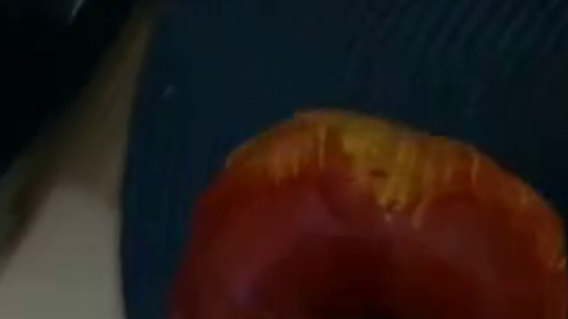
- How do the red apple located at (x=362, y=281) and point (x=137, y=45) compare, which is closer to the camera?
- the red apple located at (x=362, y=281)
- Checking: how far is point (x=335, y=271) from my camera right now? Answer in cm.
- 9.9cm
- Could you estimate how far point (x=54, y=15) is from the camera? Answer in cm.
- 16.6cm
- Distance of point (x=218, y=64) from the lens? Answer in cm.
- 19.8cm
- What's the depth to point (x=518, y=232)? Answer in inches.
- 4.1in
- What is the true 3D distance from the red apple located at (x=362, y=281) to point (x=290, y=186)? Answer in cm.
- 1.8cm
